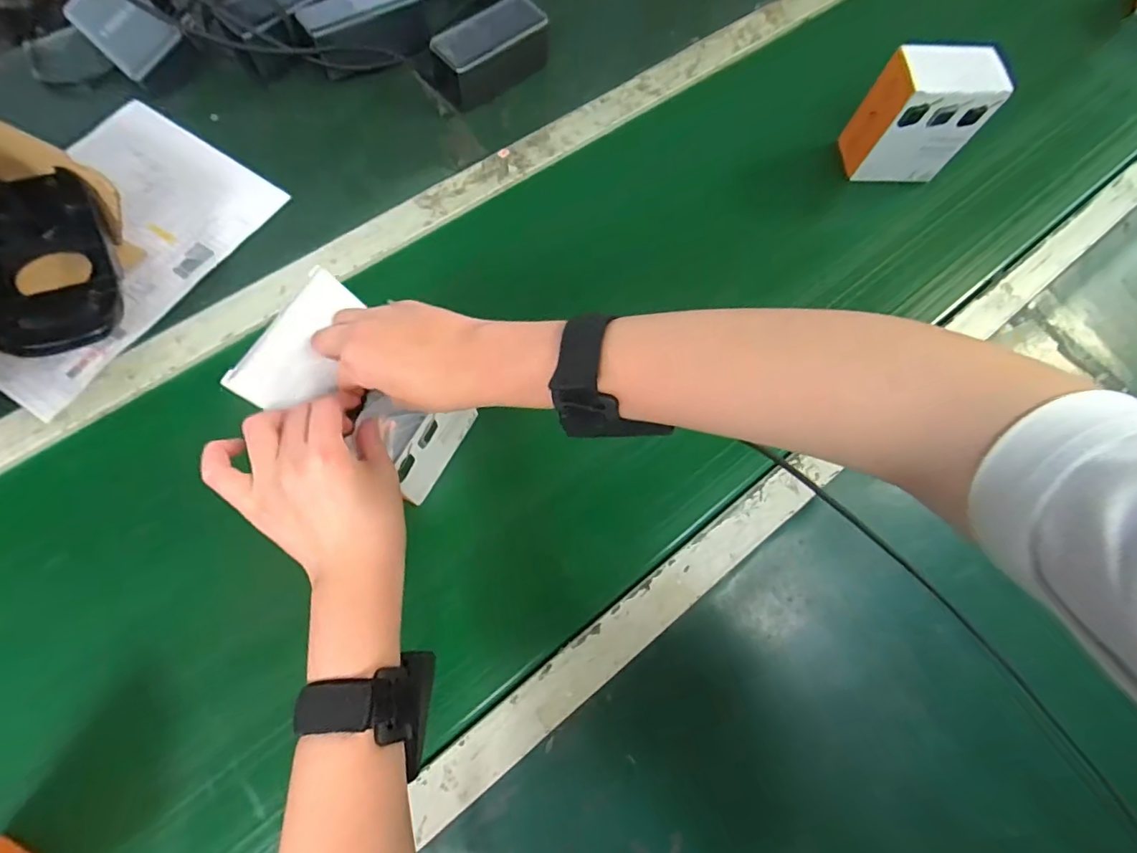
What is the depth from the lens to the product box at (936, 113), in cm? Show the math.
Opposite edges: (981, 46), (852, 181)
Actual size parallel to the image plane ≈ 19.5 cm
Apparent size = sqrt((981 - 852)^2 + (181 - 46)^2) = 187 px
Focal length ≈ 520 px
Distance = focal length * actual size / apparent size = 520 * 19.5 / 187 = 54.2 cm
